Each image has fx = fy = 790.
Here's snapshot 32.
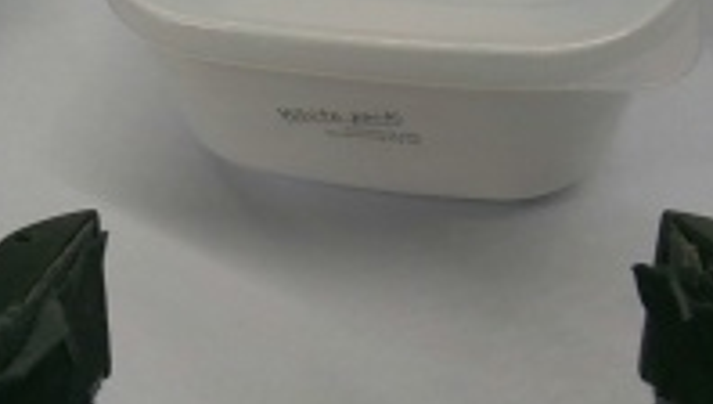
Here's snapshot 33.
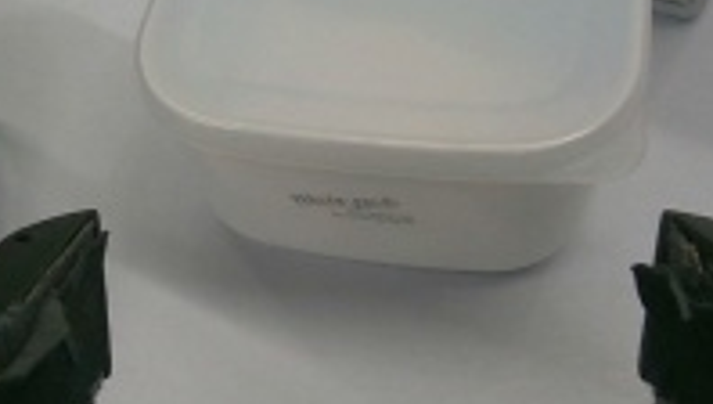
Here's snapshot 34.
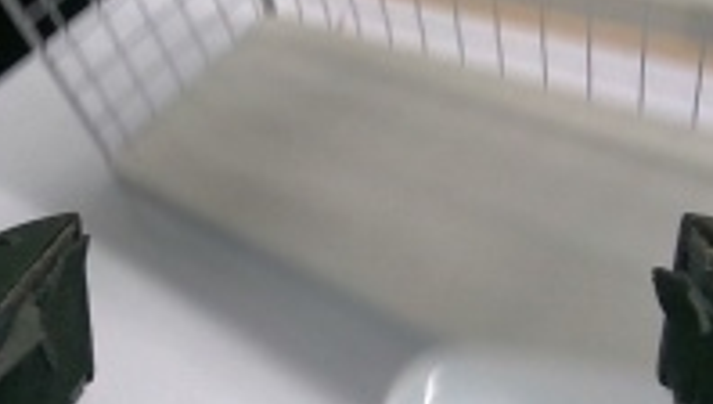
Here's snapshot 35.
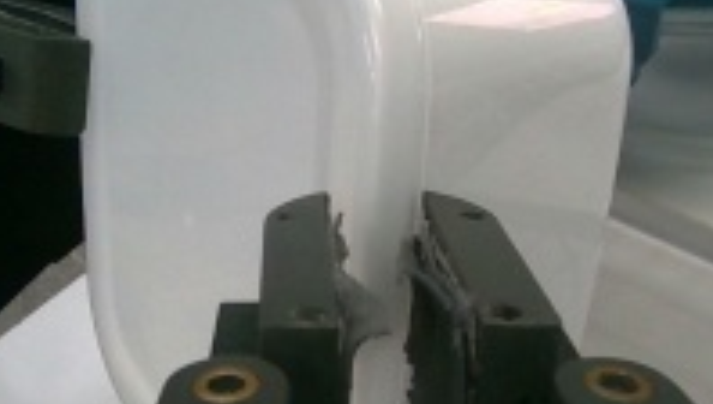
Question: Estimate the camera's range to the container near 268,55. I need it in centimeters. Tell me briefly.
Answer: Approximately 13.8 cm.

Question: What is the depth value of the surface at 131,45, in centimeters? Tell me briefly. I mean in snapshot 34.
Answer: Roughly 55.6 cm.

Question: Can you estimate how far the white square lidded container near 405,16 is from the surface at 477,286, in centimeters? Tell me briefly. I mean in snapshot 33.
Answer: Around 7.5 cm.

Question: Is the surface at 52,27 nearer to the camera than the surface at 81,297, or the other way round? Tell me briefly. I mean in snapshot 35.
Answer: Looks like the surface at 52,27.

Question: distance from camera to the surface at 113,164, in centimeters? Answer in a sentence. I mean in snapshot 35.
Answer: It's 19.3 cm away.

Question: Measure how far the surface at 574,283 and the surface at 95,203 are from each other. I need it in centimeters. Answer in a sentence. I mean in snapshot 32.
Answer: That's roughly 11.9 cm.

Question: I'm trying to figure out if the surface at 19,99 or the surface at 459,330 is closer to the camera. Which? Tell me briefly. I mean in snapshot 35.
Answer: The surface at 459,330, by the look of it.

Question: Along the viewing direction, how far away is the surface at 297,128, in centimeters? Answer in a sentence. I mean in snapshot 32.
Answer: The depth is 16.2 cm.

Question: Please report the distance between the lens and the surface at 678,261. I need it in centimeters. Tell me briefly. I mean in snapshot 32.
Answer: Estimated at 9.3 cm.

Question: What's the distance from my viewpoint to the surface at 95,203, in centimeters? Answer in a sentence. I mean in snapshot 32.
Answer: The depth is 19.8 cm.

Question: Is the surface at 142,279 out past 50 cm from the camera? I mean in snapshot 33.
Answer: no

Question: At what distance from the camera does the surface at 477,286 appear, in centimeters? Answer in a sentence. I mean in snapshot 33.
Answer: That's 21.0 cm.

